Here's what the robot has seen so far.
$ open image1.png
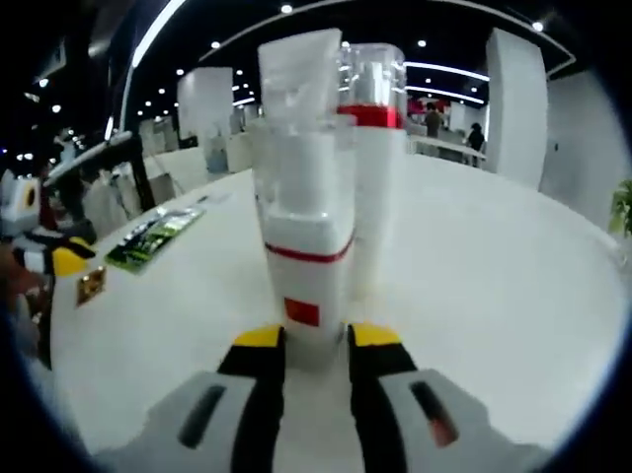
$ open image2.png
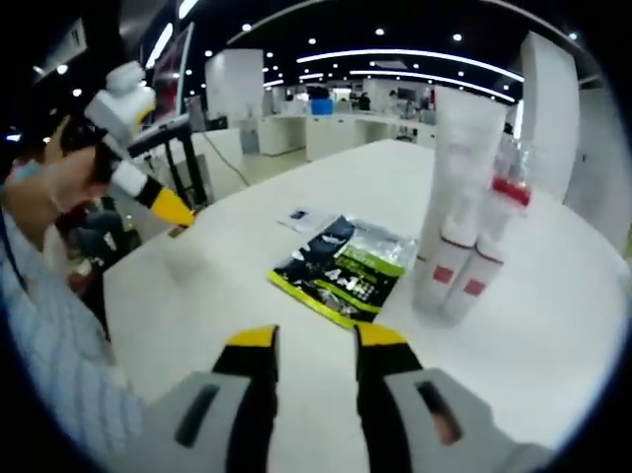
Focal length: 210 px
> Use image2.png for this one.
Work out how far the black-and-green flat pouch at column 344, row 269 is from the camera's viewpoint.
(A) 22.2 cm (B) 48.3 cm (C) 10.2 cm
(A)
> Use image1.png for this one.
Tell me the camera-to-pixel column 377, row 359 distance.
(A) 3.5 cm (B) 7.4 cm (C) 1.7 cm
(B)
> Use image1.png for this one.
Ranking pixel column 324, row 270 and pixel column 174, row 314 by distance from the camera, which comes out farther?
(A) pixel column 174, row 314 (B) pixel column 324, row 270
(A)
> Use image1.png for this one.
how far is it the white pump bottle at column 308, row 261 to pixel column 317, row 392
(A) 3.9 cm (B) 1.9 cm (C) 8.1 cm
(C)
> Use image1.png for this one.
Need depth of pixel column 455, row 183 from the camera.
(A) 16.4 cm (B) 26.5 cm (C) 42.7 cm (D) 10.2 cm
(C)
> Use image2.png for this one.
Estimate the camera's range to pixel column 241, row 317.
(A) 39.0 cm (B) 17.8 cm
(B)
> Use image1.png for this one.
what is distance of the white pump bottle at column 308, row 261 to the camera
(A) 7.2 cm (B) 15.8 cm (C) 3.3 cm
(A)
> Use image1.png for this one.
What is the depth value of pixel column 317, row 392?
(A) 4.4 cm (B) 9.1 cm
(B)
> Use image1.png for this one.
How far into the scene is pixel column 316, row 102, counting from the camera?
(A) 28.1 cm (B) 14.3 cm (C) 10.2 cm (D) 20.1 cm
(C)
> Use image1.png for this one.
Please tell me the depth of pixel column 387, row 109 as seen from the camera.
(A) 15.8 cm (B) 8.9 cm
(B)
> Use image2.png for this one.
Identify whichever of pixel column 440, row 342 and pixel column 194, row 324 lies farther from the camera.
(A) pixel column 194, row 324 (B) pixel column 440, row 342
(A)
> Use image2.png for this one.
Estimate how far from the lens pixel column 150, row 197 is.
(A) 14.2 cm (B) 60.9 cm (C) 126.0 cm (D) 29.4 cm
(A)
